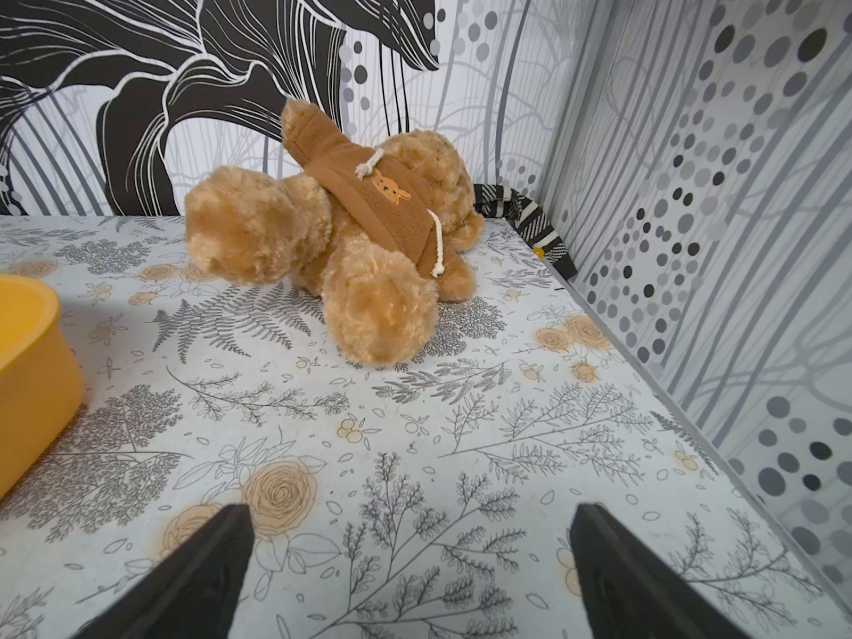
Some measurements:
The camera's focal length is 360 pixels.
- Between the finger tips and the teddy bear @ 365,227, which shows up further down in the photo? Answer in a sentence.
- The finger tips are further down in the photo.
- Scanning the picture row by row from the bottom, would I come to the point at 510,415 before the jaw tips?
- No.
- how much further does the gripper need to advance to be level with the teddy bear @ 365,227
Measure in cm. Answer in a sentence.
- The remaining forward travel before the fingers are even with the teddy bear @ 365,227 is 21.3 centimetres.
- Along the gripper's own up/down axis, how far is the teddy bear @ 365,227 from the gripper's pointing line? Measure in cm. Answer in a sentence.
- In the wrist view, the vertical jog that puts the tool tip in line with the teddy bear @ 365,227 is 2.3 centimetres up.
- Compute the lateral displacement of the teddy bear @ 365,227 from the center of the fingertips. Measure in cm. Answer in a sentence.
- The side-to-side move that centers the gripper on the teddy bear @ 365,227 is 3.8 centimetres left.
